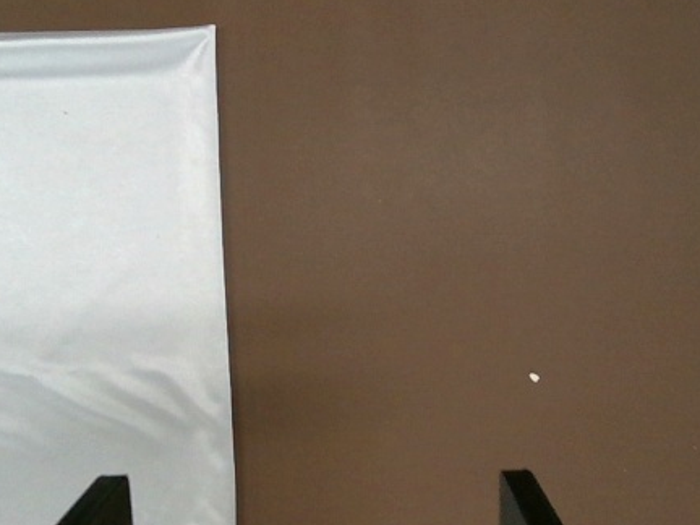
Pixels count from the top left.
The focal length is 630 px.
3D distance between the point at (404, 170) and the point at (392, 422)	24.9 centimetres
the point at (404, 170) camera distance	61.0 centimetres
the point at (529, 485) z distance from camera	13.8 centimetres
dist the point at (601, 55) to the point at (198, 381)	50.8 centimetres
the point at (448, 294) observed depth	61.8 centimetres
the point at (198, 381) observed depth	62.0 centimetres
